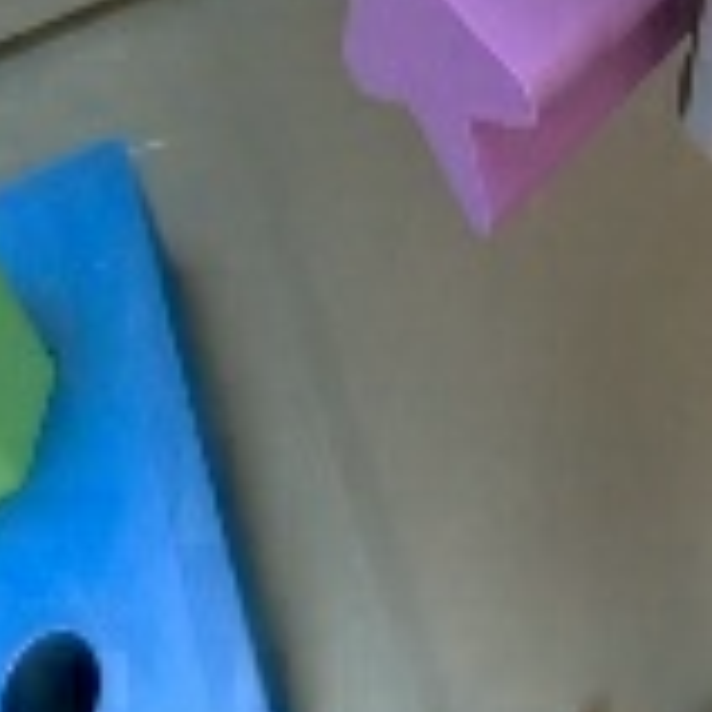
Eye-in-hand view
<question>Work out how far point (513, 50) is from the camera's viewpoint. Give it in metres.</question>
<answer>~0.11 m</answer>
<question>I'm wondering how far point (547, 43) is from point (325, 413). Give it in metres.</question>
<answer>~0.18 m</answer>
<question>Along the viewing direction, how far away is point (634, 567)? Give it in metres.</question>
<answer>~0.26 m</answer>
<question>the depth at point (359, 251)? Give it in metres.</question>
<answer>~0.31 m</answer>
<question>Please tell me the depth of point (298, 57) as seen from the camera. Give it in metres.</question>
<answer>~0.34 m</answer>
